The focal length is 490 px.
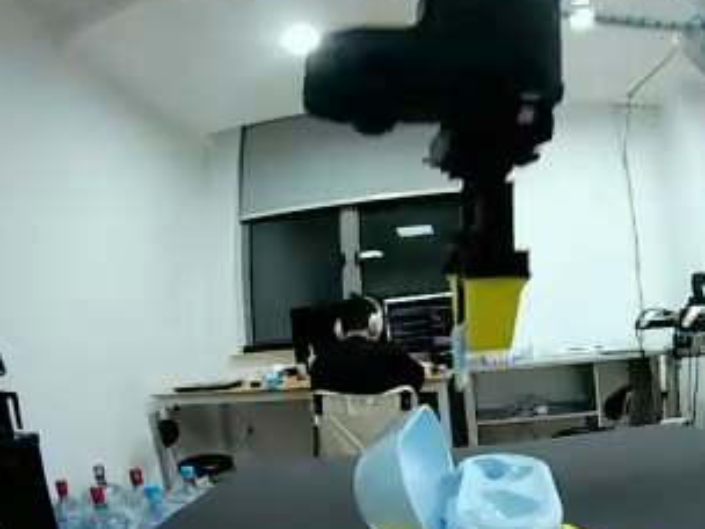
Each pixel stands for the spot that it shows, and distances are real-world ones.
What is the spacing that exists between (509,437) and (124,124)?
280.4 cm

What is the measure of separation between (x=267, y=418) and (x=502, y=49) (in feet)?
9.657

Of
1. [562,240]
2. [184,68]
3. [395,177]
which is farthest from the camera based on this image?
[395,177]

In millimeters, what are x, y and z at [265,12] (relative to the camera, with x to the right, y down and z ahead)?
(-499, -1212, 2141)

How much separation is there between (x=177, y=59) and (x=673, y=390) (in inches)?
124.23

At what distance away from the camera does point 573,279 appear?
8.789ft

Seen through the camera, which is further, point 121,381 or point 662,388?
point 121,381

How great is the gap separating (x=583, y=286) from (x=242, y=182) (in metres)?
2.427

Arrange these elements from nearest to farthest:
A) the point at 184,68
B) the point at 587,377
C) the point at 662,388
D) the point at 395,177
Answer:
1. the point at 662,388
2. the point at 587,377
3. the point at 184,68
4. the point at 395,177

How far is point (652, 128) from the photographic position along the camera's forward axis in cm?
273.9

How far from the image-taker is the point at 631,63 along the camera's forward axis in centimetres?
242.0

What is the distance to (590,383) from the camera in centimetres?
230.1

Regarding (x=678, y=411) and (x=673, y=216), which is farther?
(x=673, y=216)

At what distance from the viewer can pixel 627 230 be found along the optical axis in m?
2.642

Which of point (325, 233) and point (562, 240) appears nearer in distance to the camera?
point (562, 240)

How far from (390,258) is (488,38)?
3.000 meters

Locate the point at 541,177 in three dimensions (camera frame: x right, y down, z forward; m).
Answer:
(1.142, -0.569, 2.857)

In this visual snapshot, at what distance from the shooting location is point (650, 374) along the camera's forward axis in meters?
2.115

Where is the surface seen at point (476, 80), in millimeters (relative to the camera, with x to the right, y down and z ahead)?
(46, -78, 189)

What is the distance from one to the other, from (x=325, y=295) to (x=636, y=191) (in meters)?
2.129

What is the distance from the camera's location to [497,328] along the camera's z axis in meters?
0.203

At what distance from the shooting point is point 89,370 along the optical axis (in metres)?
2.135

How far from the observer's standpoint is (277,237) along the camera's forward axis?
11.250 ft
